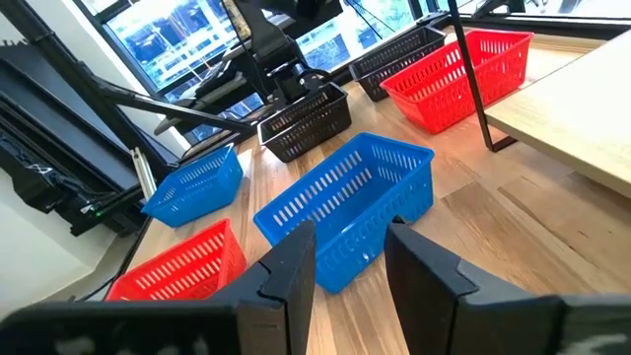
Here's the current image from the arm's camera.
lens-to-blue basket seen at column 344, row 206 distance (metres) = 0.4
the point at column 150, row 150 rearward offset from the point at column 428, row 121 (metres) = 0.3
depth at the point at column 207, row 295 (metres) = 0.4
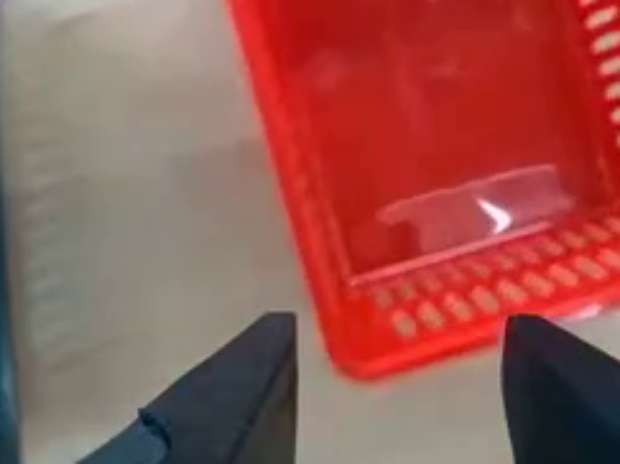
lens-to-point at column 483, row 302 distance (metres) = 0.2
